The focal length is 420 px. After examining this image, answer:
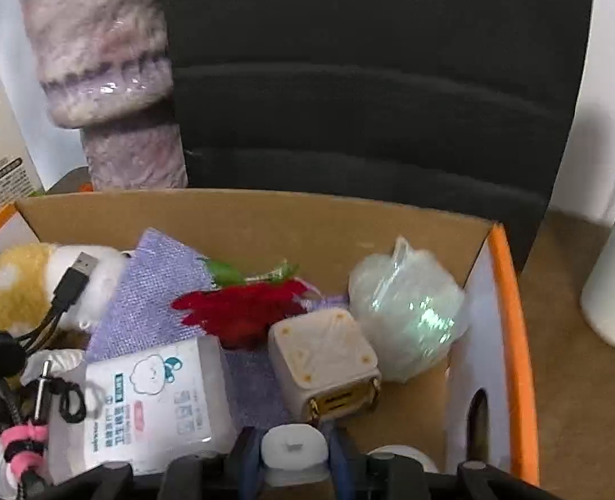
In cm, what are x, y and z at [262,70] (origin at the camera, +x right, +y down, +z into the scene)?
(-2.7, -11.6, 25.1)

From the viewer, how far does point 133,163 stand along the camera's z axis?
33.2 centimetres

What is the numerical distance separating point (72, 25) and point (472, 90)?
266mm

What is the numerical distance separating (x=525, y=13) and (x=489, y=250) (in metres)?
0.133

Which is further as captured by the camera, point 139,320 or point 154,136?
point 154,136

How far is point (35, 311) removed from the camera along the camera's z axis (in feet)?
0.687

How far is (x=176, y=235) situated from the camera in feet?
0.816

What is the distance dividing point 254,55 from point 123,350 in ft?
0.625

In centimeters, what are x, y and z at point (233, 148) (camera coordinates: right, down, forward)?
(-5.1, -7.3, 29.0)

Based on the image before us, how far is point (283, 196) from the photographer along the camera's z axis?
8.70 inches

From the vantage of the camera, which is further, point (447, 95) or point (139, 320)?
point (447, 95)

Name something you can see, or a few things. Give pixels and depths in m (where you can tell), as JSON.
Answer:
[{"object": "wrapped green ball", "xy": [405, 308], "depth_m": 0.183}, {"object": "beige cube", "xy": [321, 364], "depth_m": 0.176}, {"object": "cable", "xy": [72, 280]}, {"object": "small white charger", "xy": [292, 449], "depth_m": 0.114}, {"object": "red flower", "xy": [241, 308], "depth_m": 0.189}, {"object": "tissue pack", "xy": [157, 398], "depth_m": 0.156}]

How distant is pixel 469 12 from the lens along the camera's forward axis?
190 mm

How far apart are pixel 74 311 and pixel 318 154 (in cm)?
18.1

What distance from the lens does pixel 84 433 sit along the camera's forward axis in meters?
0.144

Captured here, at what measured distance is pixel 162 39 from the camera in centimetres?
27.9

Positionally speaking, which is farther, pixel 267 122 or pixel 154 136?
pixel 154 136

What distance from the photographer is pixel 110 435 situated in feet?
0.470
